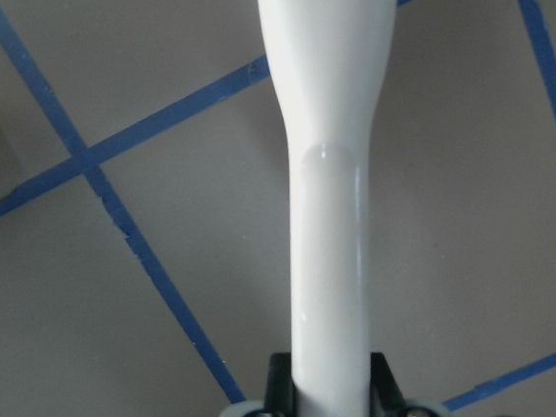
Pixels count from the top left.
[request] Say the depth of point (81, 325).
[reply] 26.8 cm
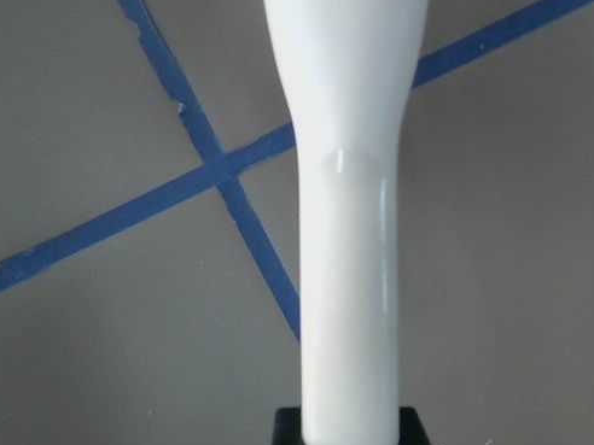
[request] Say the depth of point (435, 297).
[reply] 25.7 cm
